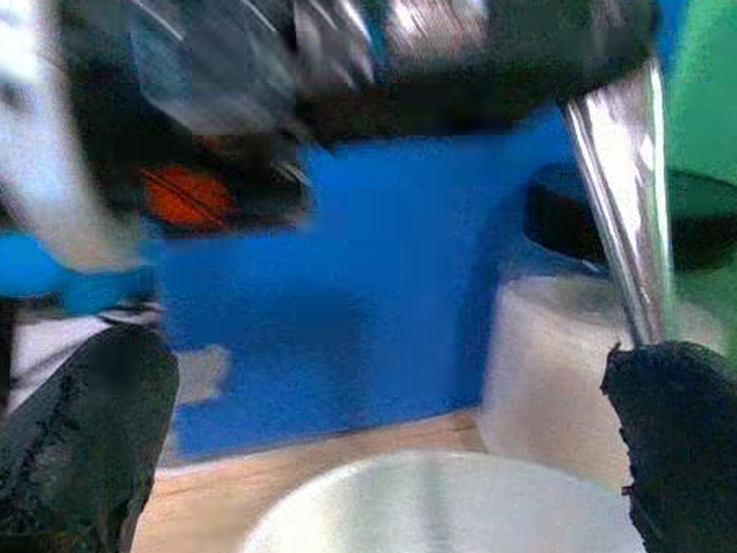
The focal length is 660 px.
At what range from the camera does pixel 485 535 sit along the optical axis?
0.234 m

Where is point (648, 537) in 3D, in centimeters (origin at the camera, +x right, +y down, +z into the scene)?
(3.8, 3.6, 8.9)

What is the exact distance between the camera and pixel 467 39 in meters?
0.094

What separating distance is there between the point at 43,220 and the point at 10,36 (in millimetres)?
23

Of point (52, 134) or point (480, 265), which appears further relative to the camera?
point (480, 265)

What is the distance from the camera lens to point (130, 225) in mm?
94

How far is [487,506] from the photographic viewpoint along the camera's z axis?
0.775 ft

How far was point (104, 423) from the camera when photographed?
0.073m

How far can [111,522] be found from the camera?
7.1 centimetres

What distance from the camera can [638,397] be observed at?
93 mm

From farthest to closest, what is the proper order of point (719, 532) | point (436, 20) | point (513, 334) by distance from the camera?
point (513, 334)
point (436, 20)
point (719, 532)

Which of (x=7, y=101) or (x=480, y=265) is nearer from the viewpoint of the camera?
(x=7, y=101)

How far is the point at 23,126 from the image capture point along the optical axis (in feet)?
0.269

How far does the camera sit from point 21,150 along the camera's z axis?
84 millimetres

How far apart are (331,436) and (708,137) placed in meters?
0.248

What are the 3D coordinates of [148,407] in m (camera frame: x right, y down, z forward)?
(-0.029, 0.017, 0.086)

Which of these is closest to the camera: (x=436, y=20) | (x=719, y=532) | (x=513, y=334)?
(x=719, y=532)

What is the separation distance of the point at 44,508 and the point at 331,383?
0.299 meters

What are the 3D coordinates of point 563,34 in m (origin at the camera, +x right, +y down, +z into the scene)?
(0.028, -0.034, 0.095)

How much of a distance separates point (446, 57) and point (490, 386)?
0.888ft

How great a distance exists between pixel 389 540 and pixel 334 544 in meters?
0.021

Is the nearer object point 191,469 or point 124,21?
point 124,21

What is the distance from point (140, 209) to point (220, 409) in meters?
0.273
